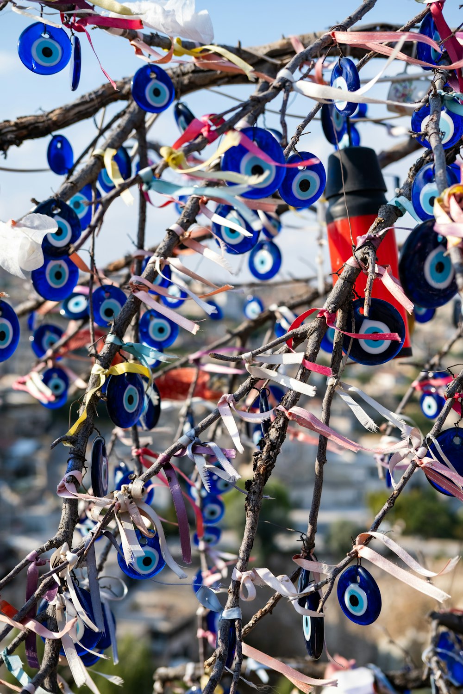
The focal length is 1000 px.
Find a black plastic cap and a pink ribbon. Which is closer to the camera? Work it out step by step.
Black plastic cap: at (353, 171), depth ≈ 122.3 cm
Pink ribbon: at (333, 325), depth ≈ 98.1 cm
Compare the depths: 98.1 < 122.3
Answer: pink ribbon
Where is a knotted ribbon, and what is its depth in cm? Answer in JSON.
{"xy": [101, 384], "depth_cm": 105.5}
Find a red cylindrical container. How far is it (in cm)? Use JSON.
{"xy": [360, 218], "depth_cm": 119.6}
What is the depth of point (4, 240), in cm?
98.5
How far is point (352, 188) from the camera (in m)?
1.212
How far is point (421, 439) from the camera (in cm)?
98.7
